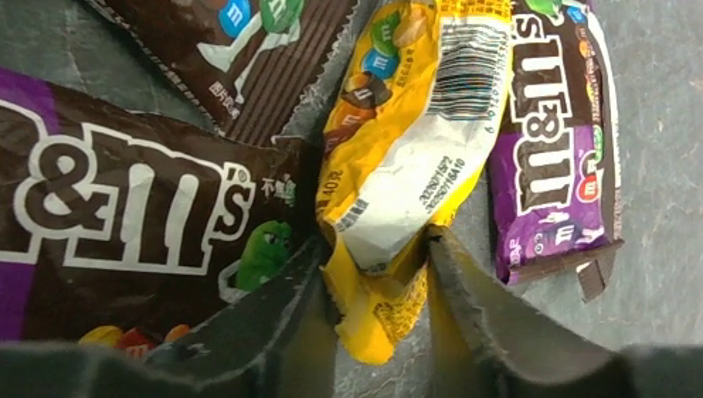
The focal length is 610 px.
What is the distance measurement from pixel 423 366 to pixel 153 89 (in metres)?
0.121

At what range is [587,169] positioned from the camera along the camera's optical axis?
22.1 centimetres

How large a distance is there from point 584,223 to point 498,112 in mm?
119

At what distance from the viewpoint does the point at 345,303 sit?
12.8 cm

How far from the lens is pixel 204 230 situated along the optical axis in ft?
0.373

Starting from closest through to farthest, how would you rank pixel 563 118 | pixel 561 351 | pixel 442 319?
pixel 561 351 < pixel 442 319 < pixel 563 118

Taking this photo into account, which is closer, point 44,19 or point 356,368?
point 44,19

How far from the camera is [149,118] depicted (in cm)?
11.1

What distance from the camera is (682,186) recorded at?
430 mm

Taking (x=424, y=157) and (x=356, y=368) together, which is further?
(x=356, y=368)

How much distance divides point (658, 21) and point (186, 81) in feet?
1.218

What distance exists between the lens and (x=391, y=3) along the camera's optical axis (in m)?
0.151

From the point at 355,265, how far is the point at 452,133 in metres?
0.035

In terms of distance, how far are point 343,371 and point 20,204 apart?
0.103 metres

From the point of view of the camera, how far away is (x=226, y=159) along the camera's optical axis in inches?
4.69

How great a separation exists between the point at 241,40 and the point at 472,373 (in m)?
0.083

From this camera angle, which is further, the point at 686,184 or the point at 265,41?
the point at 686,184

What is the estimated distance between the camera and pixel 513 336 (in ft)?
0.264

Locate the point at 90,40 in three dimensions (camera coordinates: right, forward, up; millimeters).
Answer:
(-50, 120, 31)

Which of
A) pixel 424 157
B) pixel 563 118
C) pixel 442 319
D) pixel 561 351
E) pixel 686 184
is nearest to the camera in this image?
pixel 561 351

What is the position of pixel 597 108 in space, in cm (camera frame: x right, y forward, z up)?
(9.9, 23.9, 3.6)

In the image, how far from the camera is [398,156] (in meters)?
0.127

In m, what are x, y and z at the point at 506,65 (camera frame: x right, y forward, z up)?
(0.036, 0.138, 0.031)
